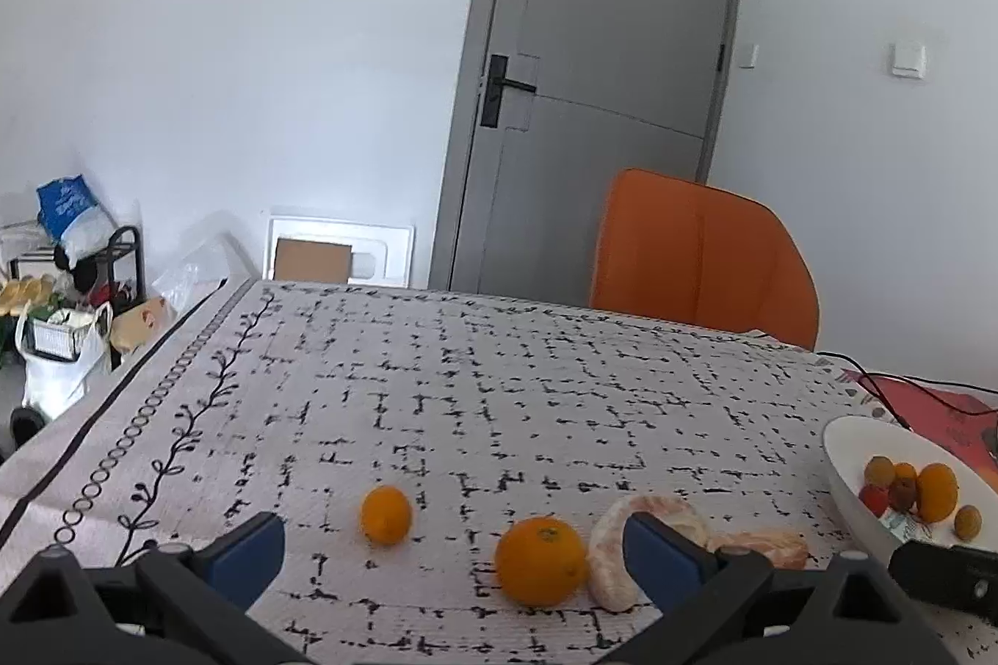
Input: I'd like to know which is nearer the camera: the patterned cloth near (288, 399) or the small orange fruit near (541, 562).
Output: The small orange fruit.
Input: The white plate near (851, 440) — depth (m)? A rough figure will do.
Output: 0.33 m.
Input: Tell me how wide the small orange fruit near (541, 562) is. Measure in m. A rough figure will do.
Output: 0.04 m.
